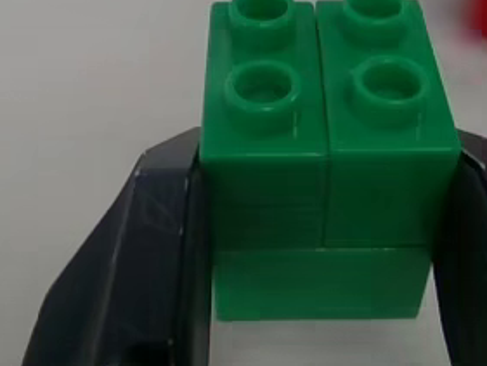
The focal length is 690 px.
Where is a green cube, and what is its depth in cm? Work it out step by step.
Pixel: (392, 130)
Endpoints: (327, 118), (450, 114)
Apparent span = sqrt((450 - 327)**2 + (118 - 114)**2) = 123 px
Physical span ~ 1.5 cm
Distance from the camera = focal length * physical span / apparent span = 690 * 1.5 / 123 = 8.4 cm
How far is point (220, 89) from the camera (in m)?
0.090
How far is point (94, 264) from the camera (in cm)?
6.8
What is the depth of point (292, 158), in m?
0.081
